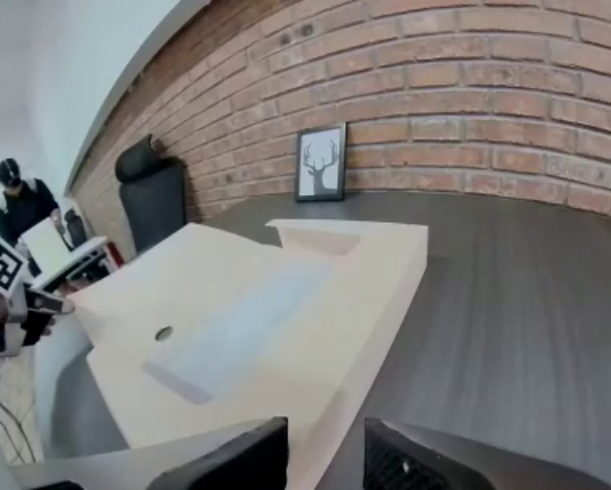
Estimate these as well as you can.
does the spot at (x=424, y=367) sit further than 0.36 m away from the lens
no

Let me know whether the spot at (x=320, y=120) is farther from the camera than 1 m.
no

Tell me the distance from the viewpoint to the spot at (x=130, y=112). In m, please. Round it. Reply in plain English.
Looks like 1.14 m.

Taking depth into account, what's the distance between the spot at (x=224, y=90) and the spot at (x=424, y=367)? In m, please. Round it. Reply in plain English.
Around 0.95 m.

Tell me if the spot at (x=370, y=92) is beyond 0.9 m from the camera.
no

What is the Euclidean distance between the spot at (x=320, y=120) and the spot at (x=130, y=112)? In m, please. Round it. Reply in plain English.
That's roughly 1.17 m.

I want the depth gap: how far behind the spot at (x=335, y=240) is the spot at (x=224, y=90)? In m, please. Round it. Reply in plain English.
About 0.45 m.

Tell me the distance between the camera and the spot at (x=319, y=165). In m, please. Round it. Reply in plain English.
The spot at (x=319, y=165) sits about 0.66 m away.

